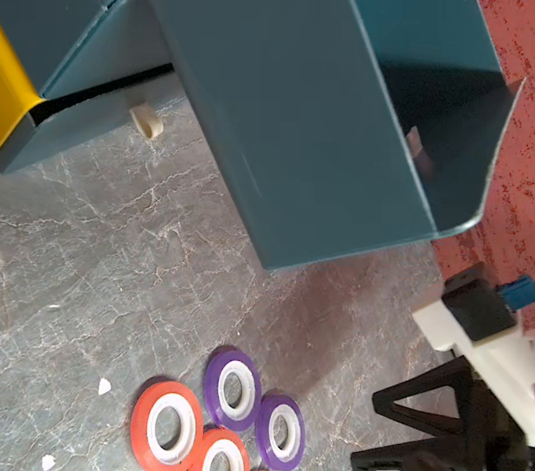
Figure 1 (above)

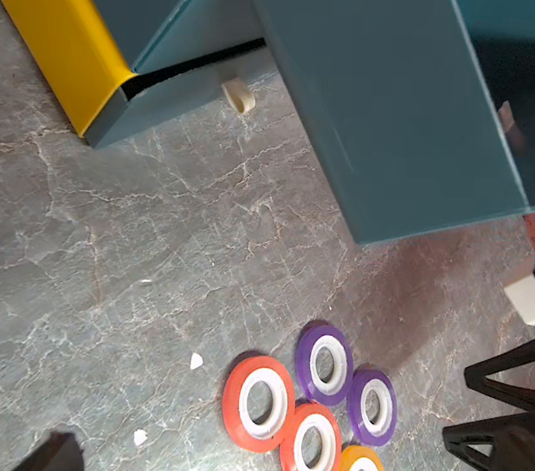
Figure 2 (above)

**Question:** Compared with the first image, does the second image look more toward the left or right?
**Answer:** left

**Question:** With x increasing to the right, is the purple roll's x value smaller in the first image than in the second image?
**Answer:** yes

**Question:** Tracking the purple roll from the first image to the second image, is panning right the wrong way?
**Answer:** no

